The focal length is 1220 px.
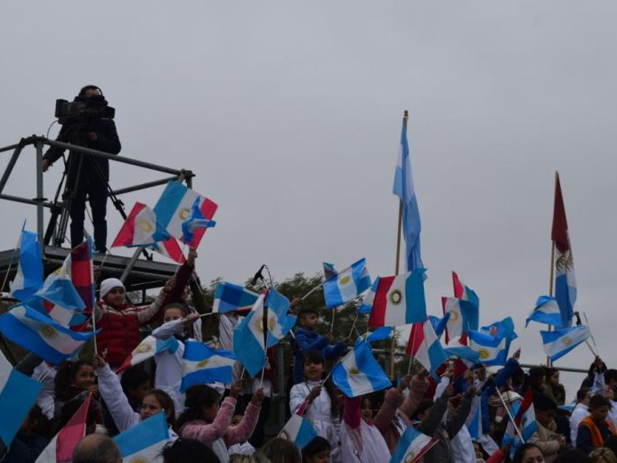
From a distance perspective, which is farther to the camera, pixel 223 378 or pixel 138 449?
pixel 223 378

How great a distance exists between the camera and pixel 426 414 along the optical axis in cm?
1090

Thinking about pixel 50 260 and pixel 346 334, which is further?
pixel 346 334

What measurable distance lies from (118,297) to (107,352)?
0.56 meters

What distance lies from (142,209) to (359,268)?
95.9 inches

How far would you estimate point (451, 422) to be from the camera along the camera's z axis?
35.9 ft

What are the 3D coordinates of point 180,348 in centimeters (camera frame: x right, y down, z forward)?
(-109, 100, 1036)

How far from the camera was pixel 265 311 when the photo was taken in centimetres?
975

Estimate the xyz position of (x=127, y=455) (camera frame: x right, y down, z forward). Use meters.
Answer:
(-1.06, 1.31, 7.15)

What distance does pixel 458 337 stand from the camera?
12385mm

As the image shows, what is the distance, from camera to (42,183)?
1159 cm

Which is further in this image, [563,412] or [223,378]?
[563,412]

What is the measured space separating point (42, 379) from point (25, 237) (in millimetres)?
1201

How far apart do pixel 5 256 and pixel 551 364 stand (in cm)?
673

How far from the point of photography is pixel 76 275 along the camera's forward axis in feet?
32.1

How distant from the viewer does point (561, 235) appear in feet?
53.5

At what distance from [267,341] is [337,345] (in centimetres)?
142

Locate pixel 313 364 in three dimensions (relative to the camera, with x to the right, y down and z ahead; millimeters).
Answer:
(45, 1124, 10290)

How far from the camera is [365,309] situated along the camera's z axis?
12.8m

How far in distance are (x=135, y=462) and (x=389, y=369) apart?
606 cm

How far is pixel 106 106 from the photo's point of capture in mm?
13112

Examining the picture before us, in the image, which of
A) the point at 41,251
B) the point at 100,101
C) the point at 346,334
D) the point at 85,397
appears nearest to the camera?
the point at 85,397

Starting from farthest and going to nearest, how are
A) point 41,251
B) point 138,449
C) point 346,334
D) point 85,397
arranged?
point 346,334 > point 41,251 > point 85,397 > point 138,449
